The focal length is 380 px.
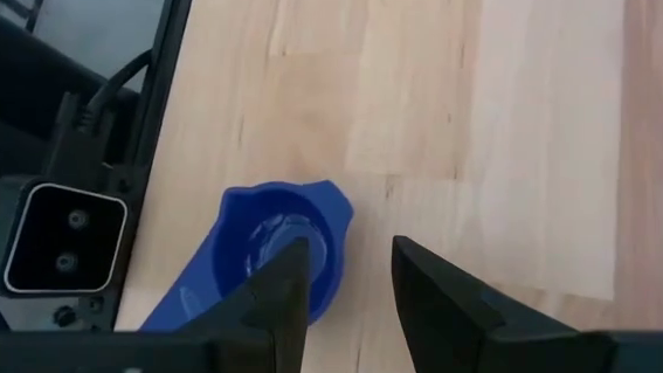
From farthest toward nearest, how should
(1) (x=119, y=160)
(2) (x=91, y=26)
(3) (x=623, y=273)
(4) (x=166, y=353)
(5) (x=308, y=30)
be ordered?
(2) (x=91, y=26) > (1) (x=119, y=160) > (5) (x=308, y=30) > (3) (x=623, y=273) > (4) (x=166, y=353)

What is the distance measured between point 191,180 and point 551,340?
157 mm

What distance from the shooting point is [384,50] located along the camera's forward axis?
153 millimetres

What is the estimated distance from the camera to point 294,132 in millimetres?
159

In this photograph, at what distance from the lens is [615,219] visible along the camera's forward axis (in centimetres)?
11.5

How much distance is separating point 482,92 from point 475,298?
0.090 meters

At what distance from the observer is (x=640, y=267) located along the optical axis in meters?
0.111

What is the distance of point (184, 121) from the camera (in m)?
0.181

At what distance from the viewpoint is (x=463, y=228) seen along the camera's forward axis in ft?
0.422

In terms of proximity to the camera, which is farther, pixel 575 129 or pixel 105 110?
pixel 105 110

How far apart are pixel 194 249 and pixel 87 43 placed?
176.5cm

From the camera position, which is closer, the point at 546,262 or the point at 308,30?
the point at 546,262

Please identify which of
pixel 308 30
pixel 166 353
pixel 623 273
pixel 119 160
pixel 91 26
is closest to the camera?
pixel 166 353

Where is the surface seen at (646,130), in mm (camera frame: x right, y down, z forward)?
(95, -17, 117)

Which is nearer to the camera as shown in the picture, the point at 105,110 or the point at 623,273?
the point at 623,273

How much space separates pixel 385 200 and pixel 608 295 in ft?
0.236

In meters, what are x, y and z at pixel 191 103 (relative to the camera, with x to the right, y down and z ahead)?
(-0.069, -0.041, 0.182)

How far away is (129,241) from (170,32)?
0.367 feet

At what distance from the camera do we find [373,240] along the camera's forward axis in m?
0.138

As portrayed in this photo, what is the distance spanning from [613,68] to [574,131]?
0.077 feet

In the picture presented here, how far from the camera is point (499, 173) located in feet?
0.421

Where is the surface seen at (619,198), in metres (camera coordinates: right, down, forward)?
(0.086, 0.004, 0.116)

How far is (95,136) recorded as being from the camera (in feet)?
0.582
